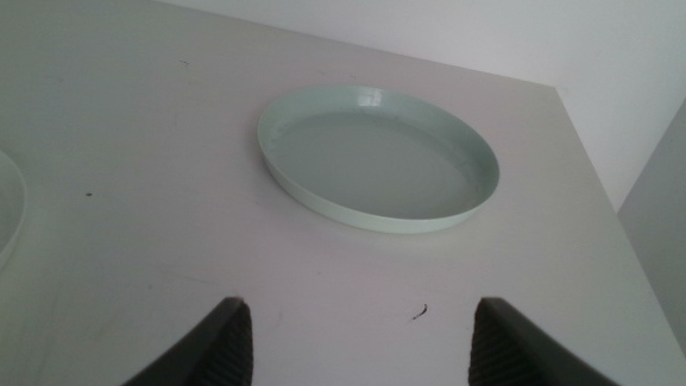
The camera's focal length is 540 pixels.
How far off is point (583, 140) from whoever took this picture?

Somewhere near 662 millimeters.

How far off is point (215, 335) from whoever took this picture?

Somewhere near 93 millimeters.

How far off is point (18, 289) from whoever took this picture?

Somewhere near 262 millimeters.

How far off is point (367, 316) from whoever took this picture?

Somewhere near 291 millimeters.

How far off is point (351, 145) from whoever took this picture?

Somewhere near 435 millimeters.

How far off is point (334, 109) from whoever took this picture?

Somewhere near 475 millimeters.

